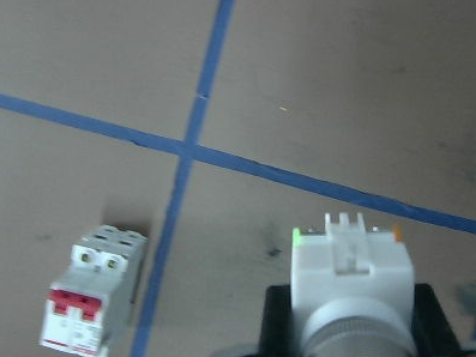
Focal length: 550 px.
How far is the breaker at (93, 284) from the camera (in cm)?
35.8
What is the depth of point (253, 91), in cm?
38.7
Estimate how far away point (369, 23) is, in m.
0.378
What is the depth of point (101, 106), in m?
0.390
